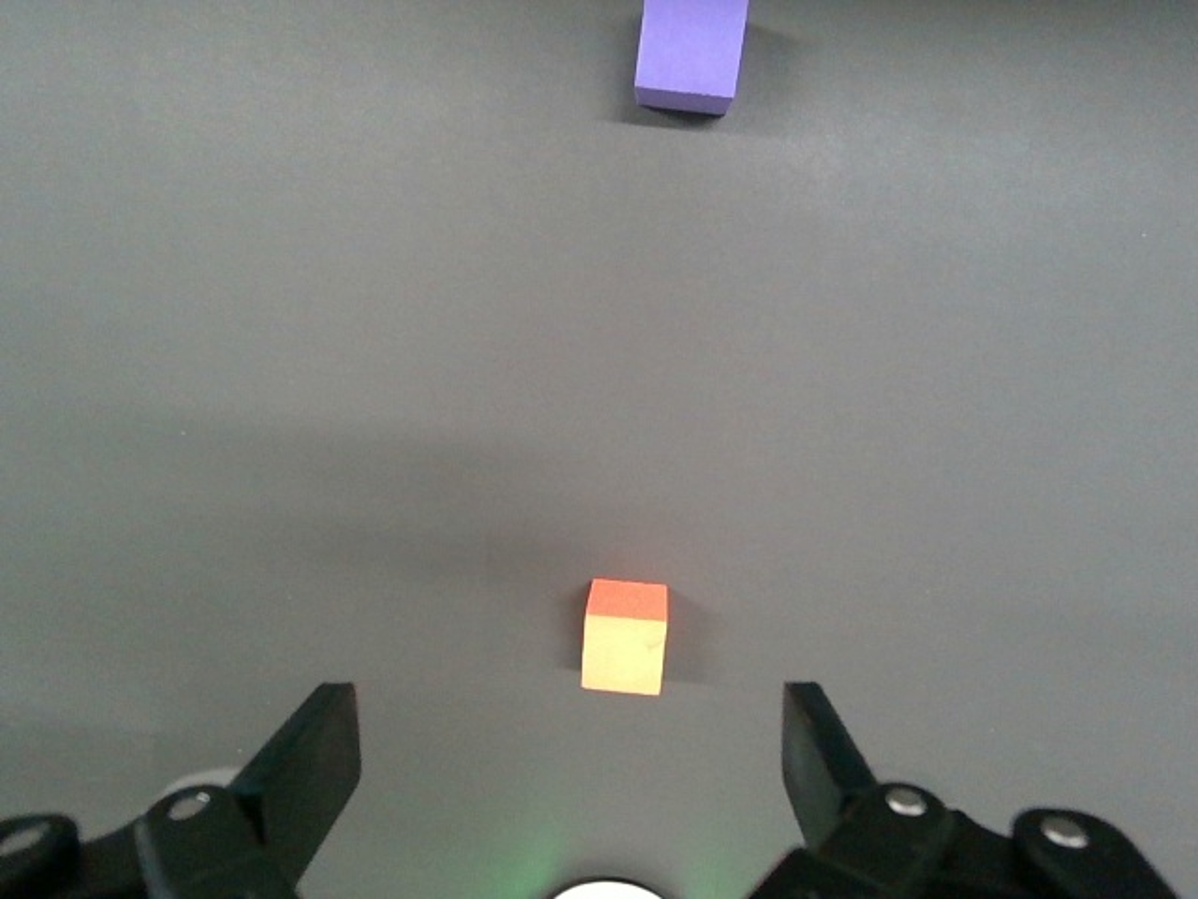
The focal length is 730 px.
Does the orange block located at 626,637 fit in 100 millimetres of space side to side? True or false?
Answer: True.
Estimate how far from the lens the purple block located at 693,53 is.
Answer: 428 millimetres.
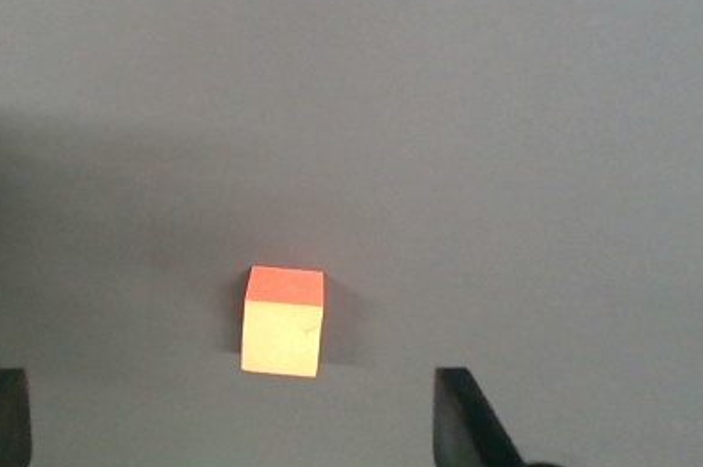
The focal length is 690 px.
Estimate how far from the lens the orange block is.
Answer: 526 millimetres.
